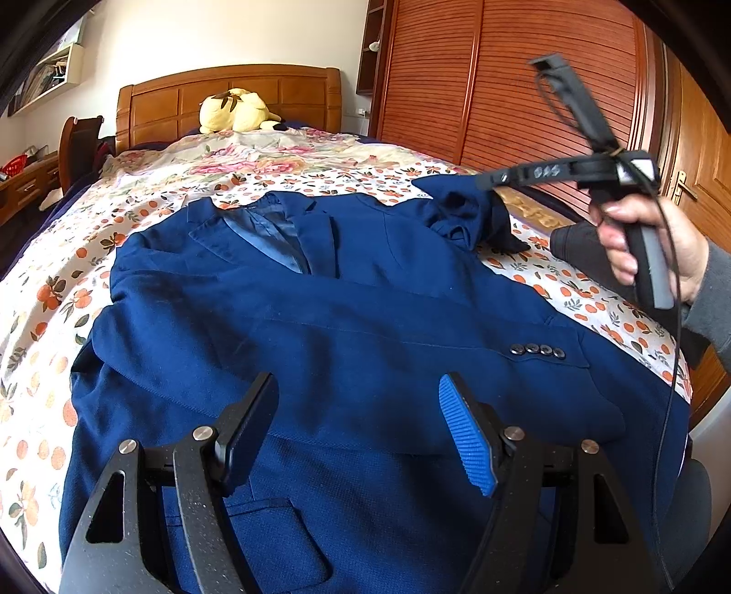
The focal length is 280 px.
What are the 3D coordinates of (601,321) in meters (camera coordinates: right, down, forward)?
(0.324, 0.018, 0.276)

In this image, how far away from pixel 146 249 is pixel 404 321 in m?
0.306

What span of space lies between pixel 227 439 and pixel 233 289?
205mm

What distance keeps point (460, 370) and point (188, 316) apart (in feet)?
0.675

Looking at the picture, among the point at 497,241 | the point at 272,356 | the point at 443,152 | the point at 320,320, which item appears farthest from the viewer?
the point at 443,152

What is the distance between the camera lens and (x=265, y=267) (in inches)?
11.33

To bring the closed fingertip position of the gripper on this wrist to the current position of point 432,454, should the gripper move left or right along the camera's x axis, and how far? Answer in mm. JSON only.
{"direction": "right", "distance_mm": 40}

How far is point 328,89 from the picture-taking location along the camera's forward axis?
1420 mm

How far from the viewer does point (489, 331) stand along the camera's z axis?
8.95 inches

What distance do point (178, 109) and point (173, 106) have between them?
46 mm

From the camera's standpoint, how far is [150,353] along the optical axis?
156 mm

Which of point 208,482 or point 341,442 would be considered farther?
point 341,442

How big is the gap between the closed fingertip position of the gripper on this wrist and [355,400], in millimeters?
40

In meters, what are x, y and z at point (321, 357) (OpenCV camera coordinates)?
(-0.026, 0.034, 0.192)

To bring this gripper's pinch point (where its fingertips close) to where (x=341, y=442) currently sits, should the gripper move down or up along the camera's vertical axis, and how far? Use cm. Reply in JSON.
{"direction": "down", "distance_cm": 3.7}

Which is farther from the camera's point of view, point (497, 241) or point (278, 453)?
point (497, 241)

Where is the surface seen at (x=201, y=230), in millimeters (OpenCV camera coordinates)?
(-214, -105, 331)

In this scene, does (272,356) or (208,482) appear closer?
(208,482)

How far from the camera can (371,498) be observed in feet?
0.374

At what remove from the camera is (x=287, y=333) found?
208mm

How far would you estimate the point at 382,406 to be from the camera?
16.1cm

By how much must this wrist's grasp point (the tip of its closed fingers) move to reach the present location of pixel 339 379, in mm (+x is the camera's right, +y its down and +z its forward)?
(-12, 11, 47)

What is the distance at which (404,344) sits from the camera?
0.691 ft

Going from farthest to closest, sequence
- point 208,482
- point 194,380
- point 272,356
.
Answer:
point 272,356 → point 194,380 → point 208,482

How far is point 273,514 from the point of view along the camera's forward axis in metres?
0.101

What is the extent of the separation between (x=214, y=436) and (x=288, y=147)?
1.286 meters

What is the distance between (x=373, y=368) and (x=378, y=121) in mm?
1654
